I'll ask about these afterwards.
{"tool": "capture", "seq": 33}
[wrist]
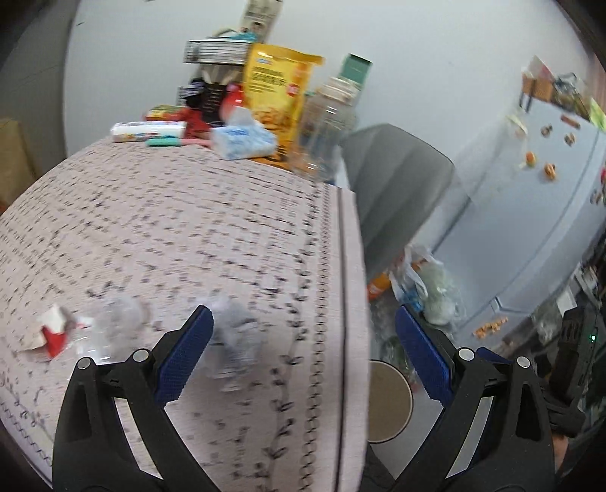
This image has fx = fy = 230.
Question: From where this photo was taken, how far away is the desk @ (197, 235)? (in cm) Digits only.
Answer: 28.4

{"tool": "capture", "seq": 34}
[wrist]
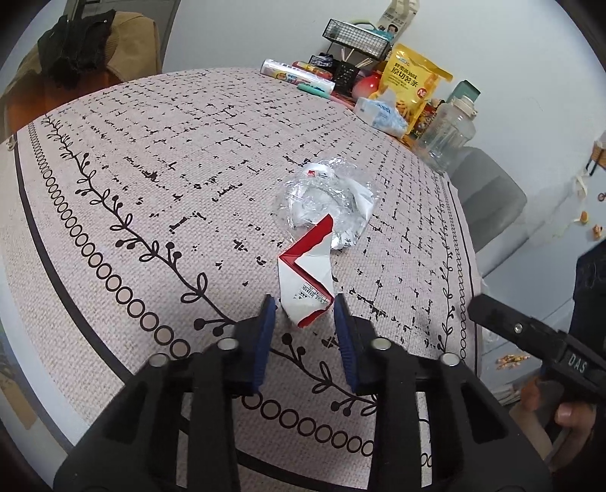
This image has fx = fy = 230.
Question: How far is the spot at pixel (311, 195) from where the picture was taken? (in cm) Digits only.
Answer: 18.5

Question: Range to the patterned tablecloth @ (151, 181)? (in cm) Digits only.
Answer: 15.1

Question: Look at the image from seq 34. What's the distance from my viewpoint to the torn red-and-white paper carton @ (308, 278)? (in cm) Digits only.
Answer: 14.8

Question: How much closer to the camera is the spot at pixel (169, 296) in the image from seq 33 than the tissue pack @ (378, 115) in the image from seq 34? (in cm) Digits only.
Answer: 27.2

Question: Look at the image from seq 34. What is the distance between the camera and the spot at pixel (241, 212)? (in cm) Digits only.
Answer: 16.9

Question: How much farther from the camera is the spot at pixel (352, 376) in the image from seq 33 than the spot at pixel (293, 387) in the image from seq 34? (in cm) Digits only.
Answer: 10.0

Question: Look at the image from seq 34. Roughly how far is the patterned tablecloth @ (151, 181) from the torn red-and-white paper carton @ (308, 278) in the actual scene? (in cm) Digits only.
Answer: 14.2

